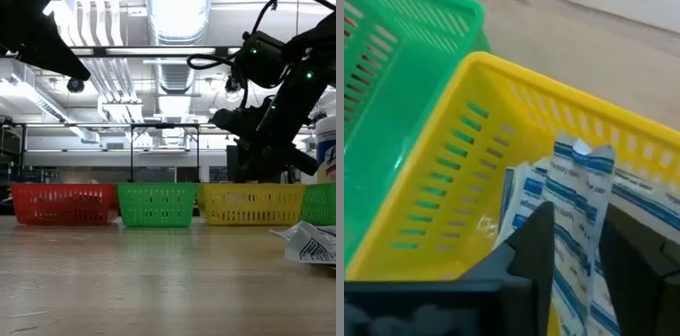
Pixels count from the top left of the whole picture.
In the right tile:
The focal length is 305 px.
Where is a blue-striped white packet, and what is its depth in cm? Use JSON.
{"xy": [576, 182], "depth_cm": 12.2}
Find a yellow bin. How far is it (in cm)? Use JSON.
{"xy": [442, 186], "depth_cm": 14.2}
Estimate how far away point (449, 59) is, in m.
0.20
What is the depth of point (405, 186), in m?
0.12
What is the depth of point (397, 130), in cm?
20.1
